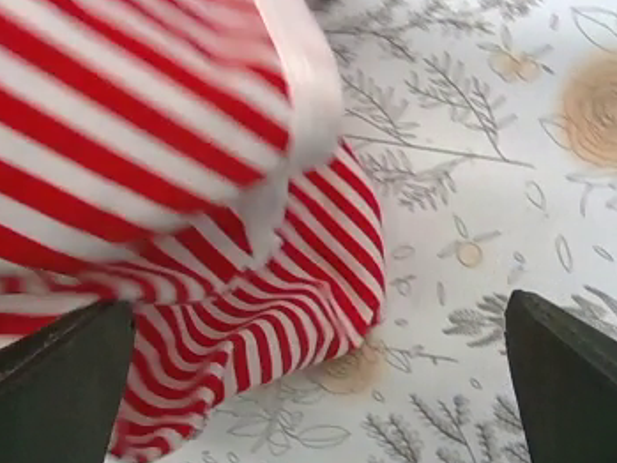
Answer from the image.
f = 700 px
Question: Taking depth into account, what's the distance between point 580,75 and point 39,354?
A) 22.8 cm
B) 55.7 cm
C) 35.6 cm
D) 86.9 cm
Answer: A

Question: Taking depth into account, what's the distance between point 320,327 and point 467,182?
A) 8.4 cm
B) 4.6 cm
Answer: A

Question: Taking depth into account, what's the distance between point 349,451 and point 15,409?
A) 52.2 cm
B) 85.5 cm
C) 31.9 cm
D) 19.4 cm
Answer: D

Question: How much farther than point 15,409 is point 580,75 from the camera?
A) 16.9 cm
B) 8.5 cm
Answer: A

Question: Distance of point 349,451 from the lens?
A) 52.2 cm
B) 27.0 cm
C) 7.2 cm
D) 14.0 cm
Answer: B

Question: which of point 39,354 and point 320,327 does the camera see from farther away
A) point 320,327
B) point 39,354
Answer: A

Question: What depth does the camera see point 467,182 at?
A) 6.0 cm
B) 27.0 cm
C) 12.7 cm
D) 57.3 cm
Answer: B

